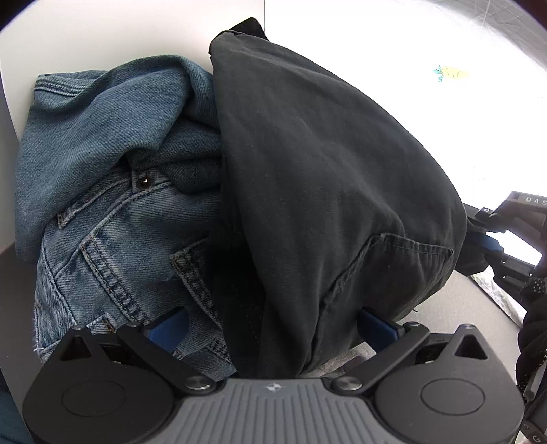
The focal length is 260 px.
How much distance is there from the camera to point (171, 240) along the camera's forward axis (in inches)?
5.57

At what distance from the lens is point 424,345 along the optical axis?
79 mm

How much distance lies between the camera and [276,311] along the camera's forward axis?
0.099 m

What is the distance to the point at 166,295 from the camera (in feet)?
0.470

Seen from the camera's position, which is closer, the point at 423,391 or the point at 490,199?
the point at 423,391

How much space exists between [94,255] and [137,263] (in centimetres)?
2.8

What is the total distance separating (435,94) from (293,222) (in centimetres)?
40.6

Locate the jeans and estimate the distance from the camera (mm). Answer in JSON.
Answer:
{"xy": [113, 218], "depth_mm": 125}

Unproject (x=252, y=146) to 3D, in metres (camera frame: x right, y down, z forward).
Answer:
(-0.008, -0.041, 0.096)

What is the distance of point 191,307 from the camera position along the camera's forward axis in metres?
0.152

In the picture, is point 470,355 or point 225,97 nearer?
point 470,355

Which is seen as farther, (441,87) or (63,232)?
(441,87)

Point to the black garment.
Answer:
(328,178)

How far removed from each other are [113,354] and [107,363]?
0.023m

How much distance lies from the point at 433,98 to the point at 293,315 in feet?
1.420

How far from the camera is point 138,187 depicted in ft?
0.422

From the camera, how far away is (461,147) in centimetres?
32.5

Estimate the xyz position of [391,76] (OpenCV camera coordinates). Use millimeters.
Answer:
(206, -298, 332)

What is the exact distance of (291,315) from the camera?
97 millimetres
